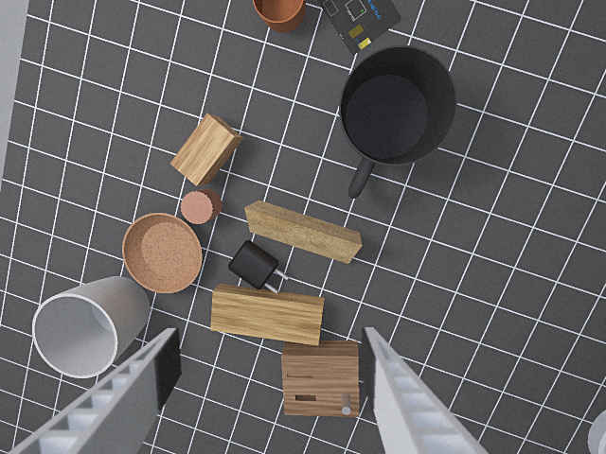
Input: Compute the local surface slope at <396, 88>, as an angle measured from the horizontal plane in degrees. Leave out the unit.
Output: 0
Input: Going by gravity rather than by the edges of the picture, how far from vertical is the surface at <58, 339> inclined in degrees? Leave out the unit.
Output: 4
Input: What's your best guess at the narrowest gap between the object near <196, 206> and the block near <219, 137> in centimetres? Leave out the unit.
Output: 0.5
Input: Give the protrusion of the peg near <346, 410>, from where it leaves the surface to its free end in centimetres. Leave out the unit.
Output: 2.3
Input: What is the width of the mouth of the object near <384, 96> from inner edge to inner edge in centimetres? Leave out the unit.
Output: 8.5
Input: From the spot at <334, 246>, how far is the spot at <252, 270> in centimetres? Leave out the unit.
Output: 8.9
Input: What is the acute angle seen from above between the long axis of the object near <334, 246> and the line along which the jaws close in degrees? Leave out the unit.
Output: 17
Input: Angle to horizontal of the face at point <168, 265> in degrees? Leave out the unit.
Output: 0
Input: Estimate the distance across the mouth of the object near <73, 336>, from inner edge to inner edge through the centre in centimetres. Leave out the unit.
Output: 8.0
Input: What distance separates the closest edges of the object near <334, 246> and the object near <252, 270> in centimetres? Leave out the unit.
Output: 0.9
